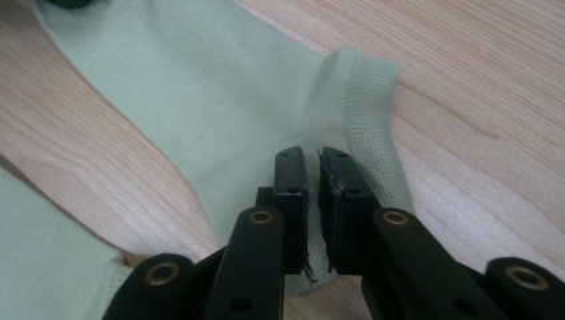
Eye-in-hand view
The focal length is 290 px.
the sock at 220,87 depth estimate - 10.4 cm
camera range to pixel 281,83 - 10.3 cm
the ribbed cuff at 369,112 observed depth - 9.8 cm
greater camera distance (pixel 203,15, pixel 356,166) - pixel 203,15
